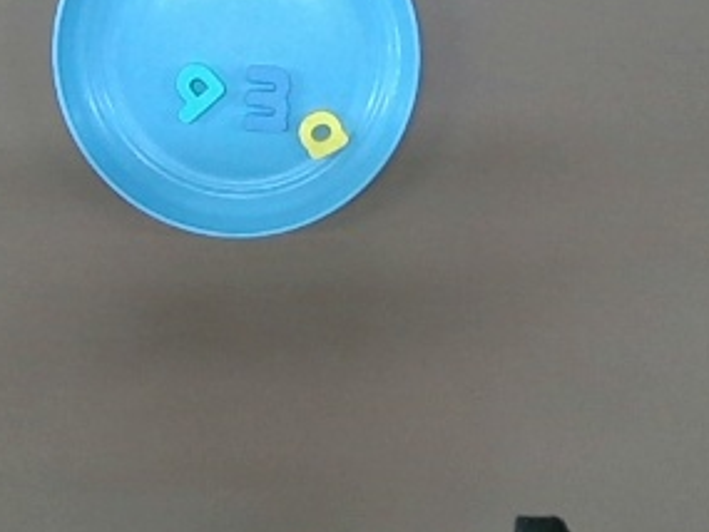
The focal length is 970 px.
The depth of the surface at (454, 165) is 561 millimeters.
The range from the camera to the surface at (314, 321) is 587 millimeters.
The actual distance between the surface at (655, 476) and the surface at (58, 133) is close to 426 millimeters.
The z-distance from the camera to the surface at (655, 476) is 636 millimeters.
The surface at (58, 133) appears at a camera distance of 540 millimeters.
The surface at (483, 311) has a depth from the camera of 592 millimeters.
